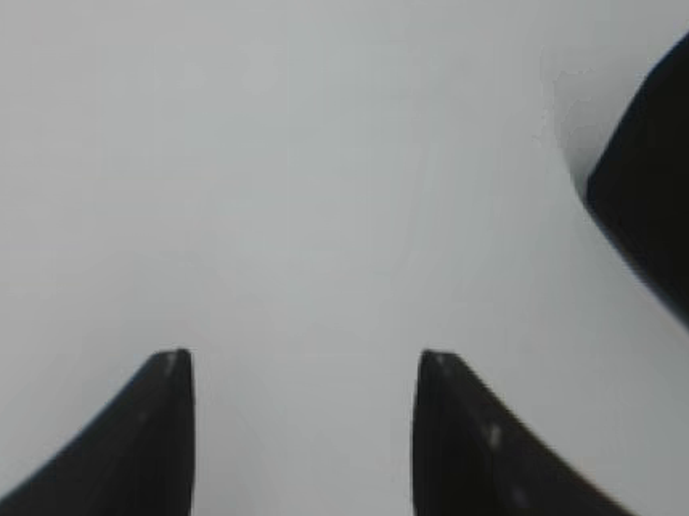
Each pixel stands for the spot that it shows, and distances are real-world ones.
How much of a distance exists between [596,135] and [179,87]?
26.7 cm

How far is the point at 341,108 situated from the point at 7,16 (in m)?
0.239

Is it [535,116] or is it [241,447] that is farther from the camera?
[535,116]

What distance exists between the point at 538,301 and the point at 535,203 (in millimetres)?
71

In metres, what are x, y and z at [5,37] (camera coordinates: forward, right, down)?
(0.503, -0.224, -0.146)

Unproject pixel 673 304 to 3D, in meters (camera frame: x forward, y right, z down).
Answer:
(0.431, 0.171, 0.024)

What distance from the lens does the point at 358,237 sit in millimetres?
432

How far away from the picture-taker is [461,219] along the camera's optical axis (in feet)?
1.474

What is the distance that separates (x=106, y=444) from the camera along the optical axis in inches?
3.49

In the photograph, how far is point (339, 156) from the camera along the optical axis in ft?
1.540

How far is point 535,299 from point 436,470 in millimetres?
325

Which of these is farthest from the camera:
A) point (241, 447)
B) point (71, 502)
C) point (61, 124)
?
point (61, 124)

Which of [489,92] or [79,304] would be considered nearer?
[79,304]

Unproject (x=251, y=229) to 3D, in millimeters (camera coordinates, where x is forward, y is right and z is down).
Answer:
(425, -51, -16)

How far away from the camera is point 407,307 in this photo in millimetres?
406

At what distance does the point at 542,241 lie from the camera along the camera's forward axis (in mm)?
446

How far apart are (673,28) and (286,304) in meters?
0.388

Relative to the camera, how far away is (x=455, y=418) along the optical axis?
0.099m

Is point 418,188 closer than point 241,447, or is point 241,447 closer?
point 241,447

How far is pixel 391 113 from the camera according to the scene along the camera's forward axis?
0.499m

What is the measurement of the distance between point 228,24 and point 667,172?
30.4cm

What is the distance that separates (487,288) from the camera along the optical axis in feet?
1.380

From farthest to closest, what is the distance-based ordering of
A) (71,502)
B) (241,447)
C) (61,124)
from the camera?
(61,124) > (241,447) > (71,502)
